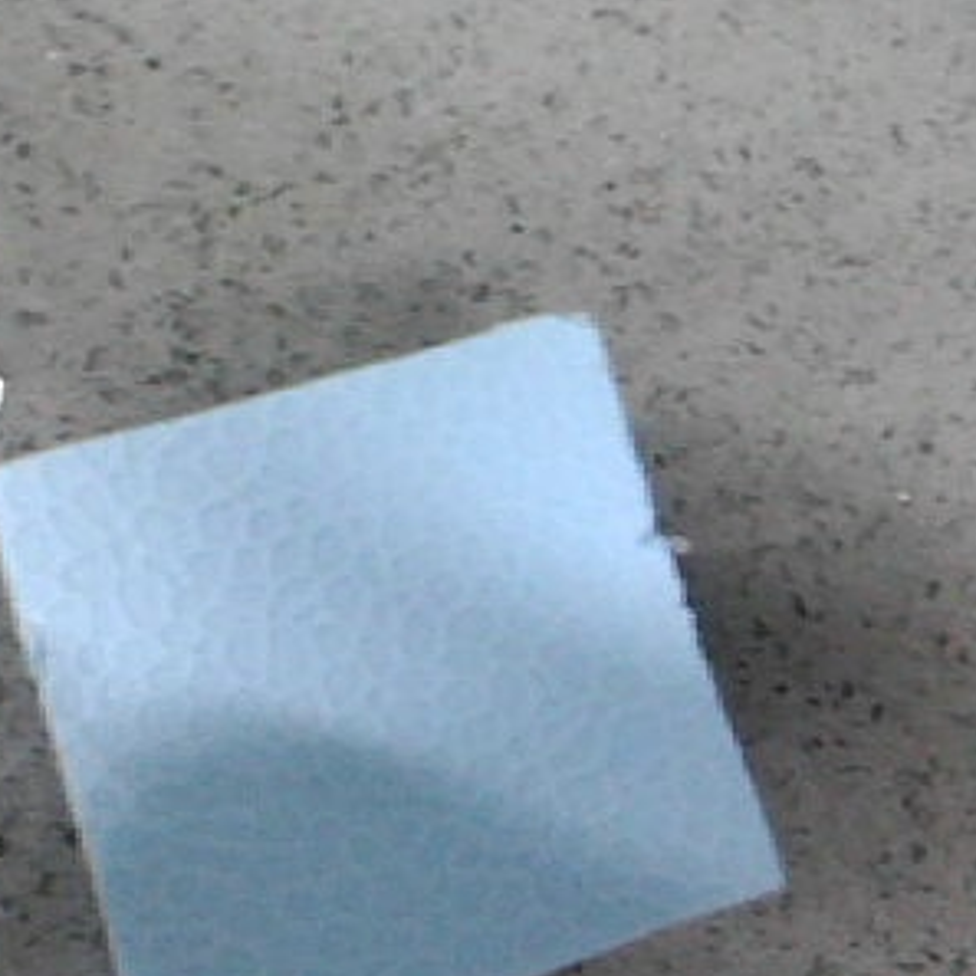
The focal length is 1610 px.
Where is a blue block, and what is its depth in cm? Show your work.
Position in the image: (402, 757)
Opposite edges: (72, 799), (683, 595)
Apparent size = sqrt((683 - 72)^2 + (799 - 595)^2) = 644 px
True size: about 5.8 cm
Depth = focal length * true size / apparent size = 1610 * 5.8 / 644 = 14.5 cm
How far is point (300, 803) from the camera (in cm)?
14.3
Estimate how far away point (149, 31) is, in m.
0.216
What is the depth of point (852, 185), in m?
0.233
